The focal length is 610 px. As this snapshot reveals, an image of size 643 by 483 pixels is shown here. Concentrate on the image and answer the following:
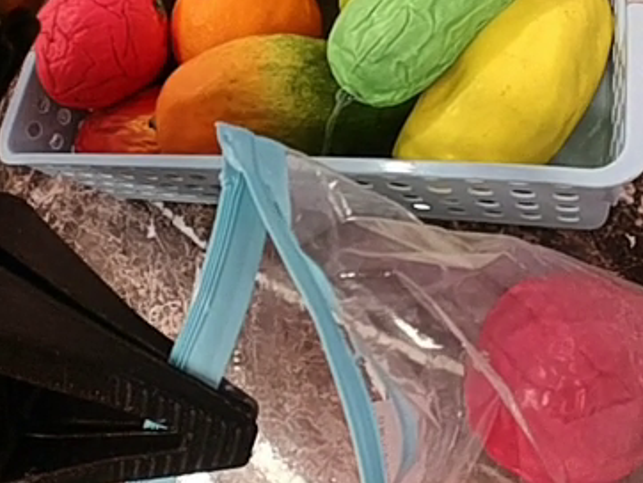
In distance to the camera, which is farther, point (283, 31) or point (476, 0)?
point (283, 31)

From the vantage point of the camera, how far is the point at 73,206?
36.4 cm

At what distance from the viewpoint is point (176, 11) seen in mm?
271

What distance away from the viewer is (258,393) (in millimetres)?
279

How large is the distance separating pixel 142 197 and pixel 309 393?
0.150 metres

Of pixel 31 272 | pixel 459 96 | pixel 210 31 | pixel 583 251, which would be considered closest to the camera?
pixel 31 272

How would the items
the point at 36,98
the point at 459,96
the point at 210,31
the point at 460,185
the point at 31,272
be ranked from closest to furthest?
the point at 31,272 → the point at 460,185 → the point at 459,96 → the point at 210,31 → the point at 36,98

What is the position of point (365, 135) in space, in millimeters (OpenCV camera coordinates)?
(17, -41, 233)

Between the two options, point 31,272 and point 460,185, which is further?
point 460,185

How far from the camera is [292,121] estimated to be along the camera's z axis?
225 mm

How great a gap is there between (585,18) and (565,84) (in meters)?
0.031

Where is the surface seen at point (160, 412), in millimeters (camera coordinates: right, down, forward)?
(-33, 35, 119)

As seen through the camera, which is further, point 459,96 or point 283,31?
point 283,31

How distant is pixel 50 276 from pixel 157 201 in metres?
0.221

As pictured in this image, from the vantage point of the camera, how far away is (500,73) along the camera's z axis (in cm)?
20.6

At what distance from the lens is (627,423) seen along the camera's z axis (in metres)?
0.155

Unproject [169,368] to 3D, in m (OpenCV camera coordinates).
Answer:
(-0.031, 0.026, 0.121)

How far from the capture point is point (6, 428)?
123 millimetres

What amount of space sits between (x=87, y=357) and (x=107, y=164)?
0.491 feet

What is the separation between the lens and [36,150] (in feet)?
0.958

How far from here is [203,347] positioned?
12.5cm

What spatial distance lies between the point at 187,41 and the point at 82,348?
194mm

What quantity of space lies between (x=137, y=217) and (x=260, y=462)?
6.09 inches
